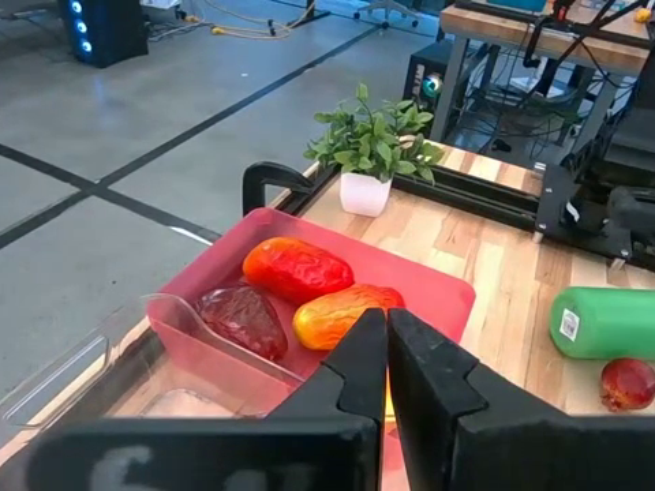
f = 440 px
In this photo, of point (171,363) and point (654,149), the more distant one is point (654,149).
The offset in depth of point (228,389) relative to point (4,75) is -2.59 meters.
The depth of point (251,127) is 2.69 meters.
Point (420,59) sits 2.33 meters from the camera.
